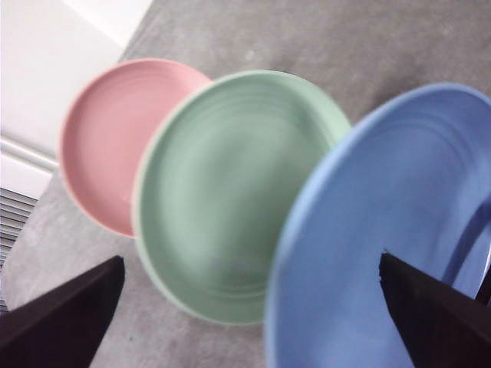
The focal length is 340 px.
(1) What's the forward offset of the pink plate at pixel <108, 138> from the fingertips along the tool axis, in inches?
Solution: 10.7
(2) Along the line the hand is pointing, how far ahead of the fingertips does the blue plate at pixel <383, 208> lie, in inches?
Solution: 2.4
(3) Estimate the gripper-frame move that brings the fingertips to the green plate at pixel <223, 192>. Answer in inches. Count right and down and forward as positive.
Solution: (-0.9, 1.4, 5.9)
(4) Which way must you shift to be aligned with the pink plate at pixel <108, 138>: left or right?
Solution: left
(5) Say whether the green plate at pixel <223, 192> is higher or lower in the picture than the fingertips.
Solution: higher
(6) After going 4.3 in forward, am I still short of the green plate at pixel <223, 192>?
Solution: yes
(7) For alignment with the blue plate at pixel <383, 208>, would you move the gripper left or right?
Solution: right
